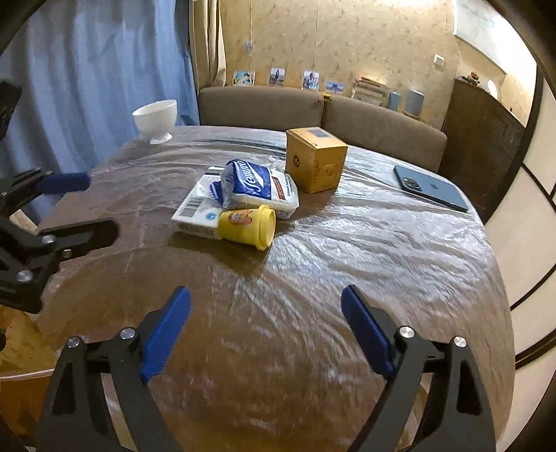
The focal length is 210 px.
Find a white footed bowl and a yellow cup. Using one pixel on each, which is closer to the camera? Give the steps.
White footed bowl: pixel (156, 116), depth ≈ 27.8 cm
Yellow cup: pixel (247, 226), depth ≈ 15.9 cm
Depths: 15.9 < 27.8
Closer: yellow cup
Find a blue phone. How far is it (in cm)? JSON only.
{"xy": [431, 187], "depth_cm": 24.1}
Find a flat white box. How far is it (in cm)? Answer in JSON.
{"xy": [195, 212], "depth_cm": 17.6}
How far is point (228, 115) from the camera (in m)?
1.33
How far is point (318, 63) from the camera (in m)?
1.14
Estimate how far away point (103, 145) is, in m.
0.68
